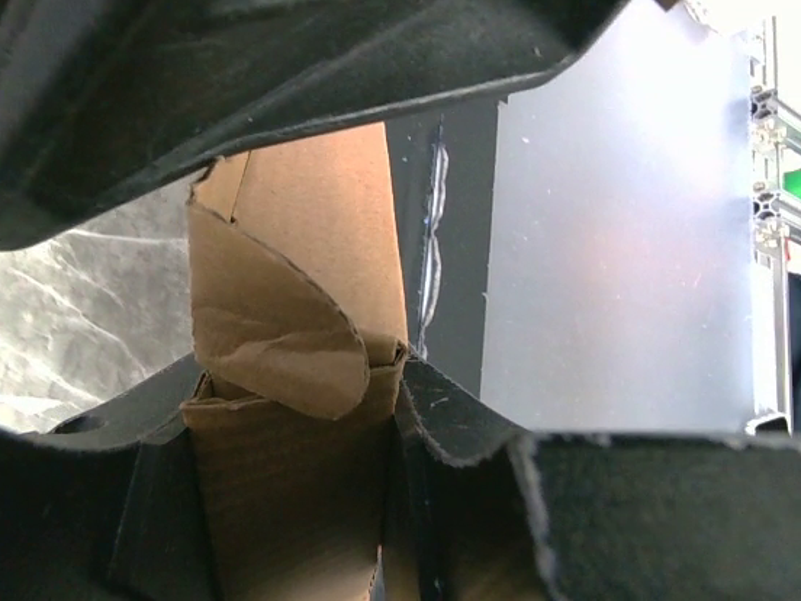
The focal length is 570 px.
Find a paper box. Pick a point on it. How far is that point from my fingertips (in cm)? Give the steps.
Where the fingertips would meet: pixel (316, 323), depth ≈ 14.9 cm
Paper box: pixel (293, 251), depth ≈ 8.9 cm
Ahead = object depth - fingertip depth = 8.9 - 14.9 = -6.0 cm
Right of the fingertips ≈ -0.1 cm
Down from the fingertips ≈ -1.8 cm
Total distance = sqrt(ahead^2 + right^2 + down^2) = sqrt((-6.0)^2 + (-0.1)^2 + (-1.8)^2) = 6.3 cm
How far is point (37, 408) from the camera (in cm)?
25.4
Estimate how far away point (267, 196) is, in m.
0.093
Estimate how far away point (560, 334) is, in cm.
43.4
